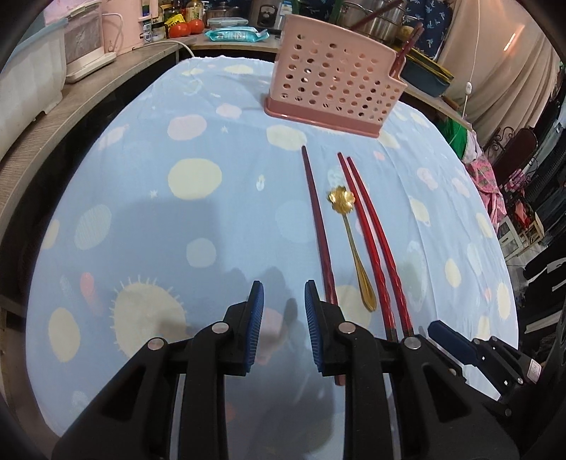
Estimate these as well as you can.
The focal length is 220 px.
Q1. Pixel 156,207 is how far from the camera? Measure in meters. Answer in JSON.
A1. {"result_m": 0.167}

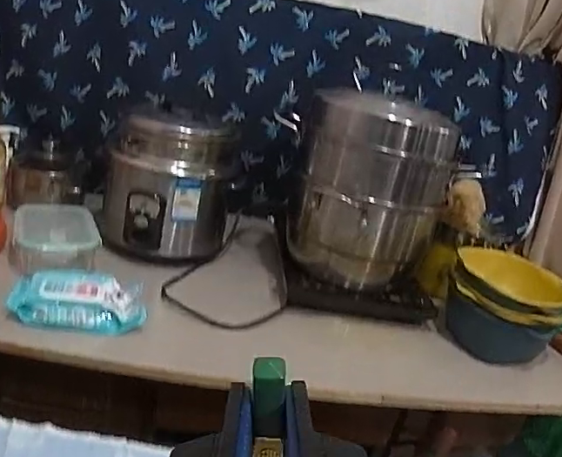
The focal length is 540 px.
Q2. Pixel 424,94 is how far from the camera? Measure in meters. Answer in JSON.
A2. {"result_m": 1.180}

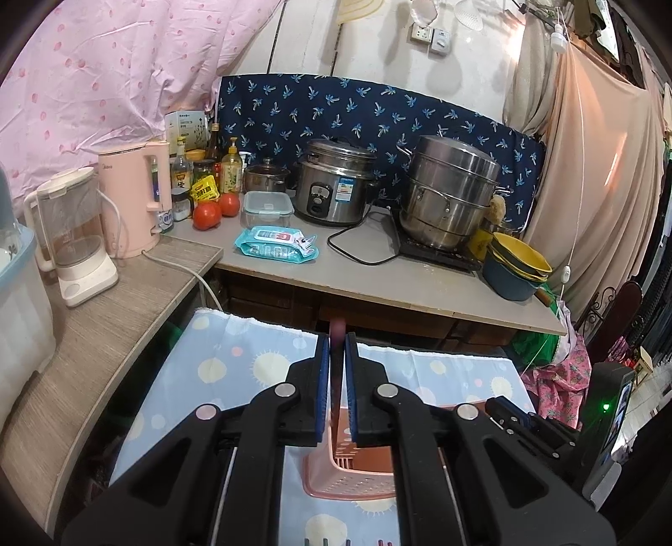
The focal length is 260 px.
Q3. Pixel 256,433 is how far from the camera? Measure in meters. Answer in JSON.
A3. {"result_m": 0.054}

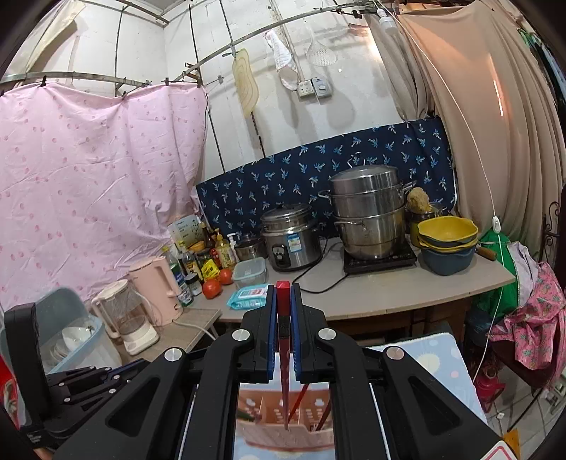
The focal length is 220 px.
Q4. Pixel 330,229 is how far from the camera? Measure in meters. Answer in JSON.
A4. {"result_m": 1.168}

